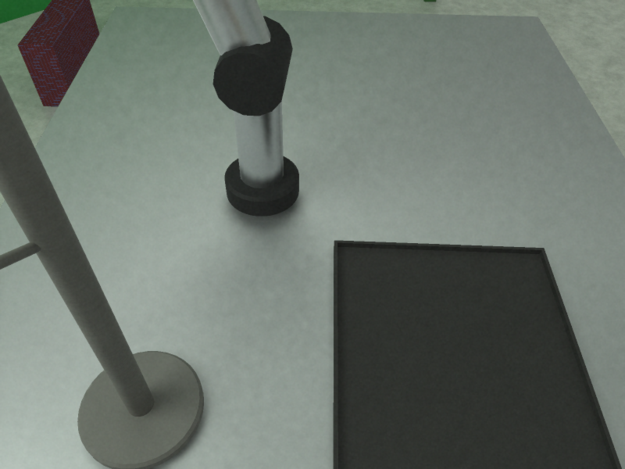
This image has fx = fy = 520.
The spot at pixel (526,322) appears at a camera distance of 59.3 centimeters.
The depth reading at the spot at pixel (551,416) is 52.0 centimeters.
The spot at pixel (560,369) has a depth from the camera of 55.5 centimeters.
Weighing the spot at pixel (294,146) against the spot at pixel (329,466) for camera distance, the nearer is the spot at pixel (329,466).
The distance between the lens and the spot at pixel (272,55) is 54.4 centimeters.
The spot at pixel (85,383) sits 53.5 centimeters from the camera.
